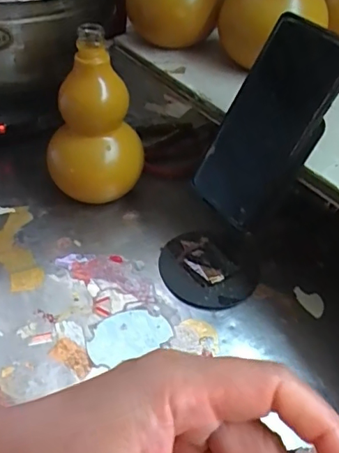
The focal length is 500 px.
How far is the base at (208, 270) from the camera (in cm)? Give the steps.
Edges: (158, 270), (258, 270)
Real size ≈ 9.4 cm
Apparent size = 258 - 158 = 100 px
Depth = focal length * real size / apparent size = 500 * 9.4 / 100 = 47.0 cm
